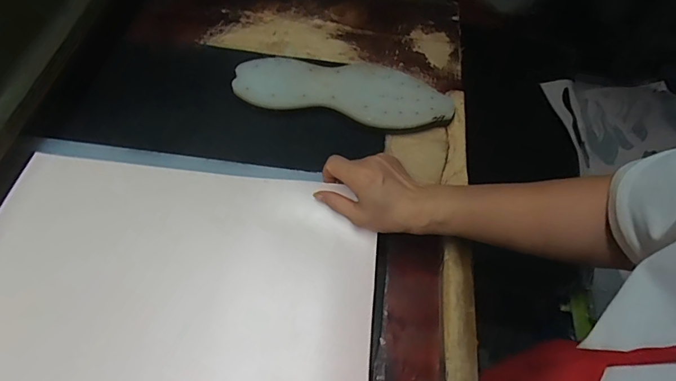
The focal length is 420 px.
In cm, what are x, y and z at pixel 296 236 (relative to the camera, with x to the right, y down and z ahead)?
(-4.6, 5.0, 45.3)

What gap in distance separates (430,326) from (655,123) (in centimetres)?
128.3

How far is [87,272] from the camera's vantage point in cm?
44.6

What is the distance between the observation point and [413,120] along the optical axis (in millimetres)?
543

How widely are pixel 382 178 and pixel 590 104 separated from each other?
119.5 cm

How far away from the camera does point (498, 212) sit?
39.4cm

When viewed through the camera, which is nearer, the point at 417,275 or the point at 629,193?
the point at 629,193

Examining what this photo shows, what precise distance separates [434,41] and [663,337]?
542 mm

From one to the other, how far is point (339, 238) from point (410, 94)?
0.768ft

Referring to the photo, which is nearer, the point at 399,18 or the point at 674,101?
the point at 399,18

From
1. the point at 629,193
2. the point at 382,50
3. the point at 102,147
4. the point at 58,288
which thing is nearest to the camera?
the point at 629,193

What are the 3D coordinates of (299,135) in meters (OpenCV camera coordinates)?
(-0.048, -0.070, 0.530)

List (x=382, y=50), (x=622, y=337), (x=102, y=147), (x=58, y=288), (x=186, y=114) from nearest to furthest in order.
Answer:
(x=622, y=337) < (x=58, y=288) < (x=102, y=147) < (x=186, y=114) < (x=382, y=50)

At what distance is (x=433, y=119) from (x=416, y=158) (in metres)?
0.06

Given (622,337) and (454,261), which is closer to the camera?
(622,337)

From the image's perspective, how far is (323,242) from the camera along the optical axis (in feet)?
1.47

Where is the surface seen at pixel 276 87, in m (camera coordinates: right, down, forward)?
(-0.081, -0.136, 0.550)

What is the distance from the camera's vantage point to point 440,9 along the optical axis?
0.70 metres

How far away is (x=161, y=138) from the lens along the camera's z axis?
0.51 metres

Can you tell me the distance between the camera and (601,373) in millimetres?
227

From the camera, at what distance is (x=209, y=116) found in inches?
20.77

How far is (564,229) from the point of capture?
14.91 inches

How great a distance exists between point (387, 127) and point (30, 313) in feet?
1.45
